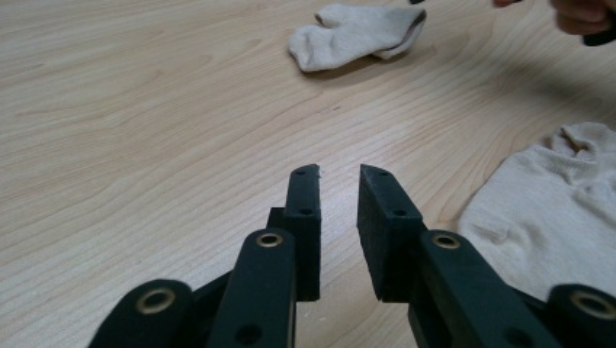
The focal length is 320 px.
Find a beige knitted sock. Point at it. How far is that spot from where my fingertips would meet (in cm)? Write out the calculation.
Where the fingertips would meet: pixel (335, 195), depth ≈ 11.4 cm
Beige knitted sock: pixel (365, 31), depth ≈ 27.6 cm
Ahead = object depth - fingertip depth = 27.6 - 11.4 = 16.2 cm
Right of the fingertips ≈ 4.1 cm
Down from the fingertips ≈ -13.3 cm
Total distance = sqrt(ahead^2 + right^2 + down^2) = sqrt(16.2^2 + 4.1^2 + (-13.3)^2) = 21.4 cm
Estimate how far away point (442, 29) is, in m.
0.319
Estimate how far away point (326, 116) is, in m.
0.228
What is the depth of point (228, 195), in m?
0.182
